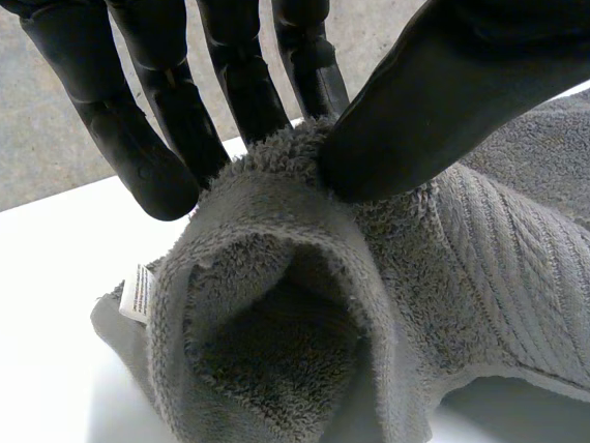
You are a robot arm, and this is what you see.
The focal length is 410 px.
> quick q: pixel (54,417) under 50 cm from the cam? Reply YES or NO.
YES.
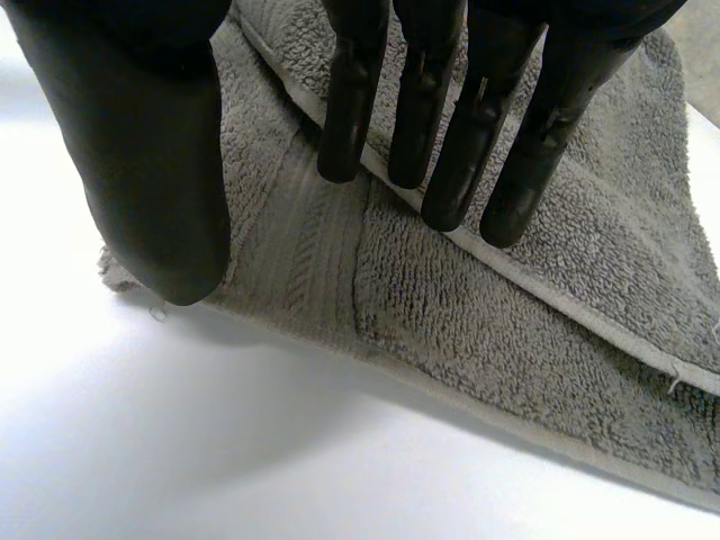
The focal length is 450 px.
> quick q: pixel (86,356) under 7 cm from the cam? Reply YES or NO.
NO.
